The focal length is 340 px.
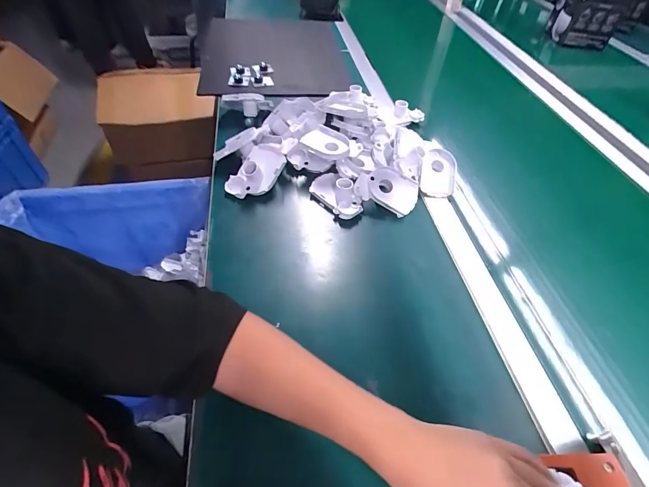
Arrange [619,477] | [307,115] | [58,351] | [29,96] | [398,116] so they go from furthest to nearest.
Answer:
1. [29,96]
2. [398,116]
3. [307,115]
4. [619,477]
5. [58,351]

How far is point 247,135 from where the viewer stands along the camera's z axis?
61.8 centimetres

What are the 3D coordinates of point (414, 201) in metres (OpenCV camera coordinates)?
(0.147, -0.068, 0.558)

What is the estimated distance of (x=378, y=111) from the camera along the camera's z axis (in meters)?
0.735

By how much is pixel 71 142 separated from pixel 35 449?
1.716m

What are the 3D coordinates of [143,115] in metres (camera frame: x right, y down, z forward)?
(-0.756, -0.533, 1.474)

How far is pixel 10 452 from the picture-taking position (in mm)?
177

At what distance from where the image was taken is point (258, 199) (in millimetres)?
560

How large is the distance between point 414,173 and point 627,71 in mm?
807

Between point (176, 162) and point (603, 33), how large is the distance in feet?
4.839

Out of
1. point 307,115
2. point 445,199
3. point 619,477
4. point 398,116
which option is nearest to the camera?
point 619,477

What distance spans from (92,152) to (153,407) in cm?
142.4

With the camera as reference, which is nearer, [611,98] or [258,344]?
[258,344]

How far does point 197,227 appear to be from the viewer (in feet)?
2.746

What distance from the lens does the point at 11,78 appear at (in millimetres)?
1395

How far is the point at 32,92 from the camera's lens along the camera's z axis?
1435mm

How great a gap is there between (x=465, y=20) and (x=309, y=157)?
3.404 ft

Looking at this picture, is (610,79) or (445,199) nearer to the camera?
(445,199)

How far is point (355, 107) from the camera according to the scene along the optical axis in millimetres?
661

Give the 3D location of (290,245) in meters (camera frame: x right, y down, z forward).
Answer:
(-0.049, 0.003, 0.496)

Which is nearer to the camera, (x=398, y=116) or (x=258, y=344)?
(x=258, y=344)

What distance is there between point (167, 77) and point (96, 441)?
1531 mm

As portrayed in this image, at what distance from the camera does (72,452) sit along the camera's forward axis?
7.95 inches
